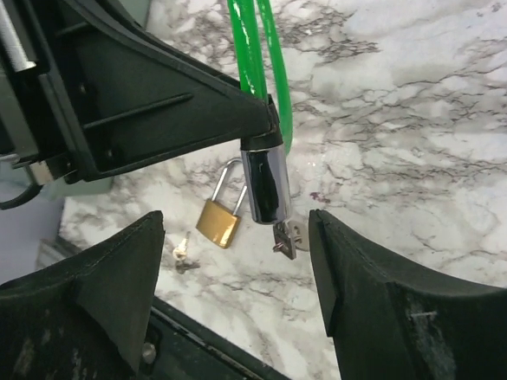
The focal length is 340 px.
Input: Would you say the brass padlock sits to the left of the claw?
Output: Yes
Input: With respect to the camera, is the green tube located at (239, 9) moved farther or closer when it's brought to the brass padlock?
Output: farther
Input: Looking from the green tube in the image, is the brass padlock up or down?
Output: down
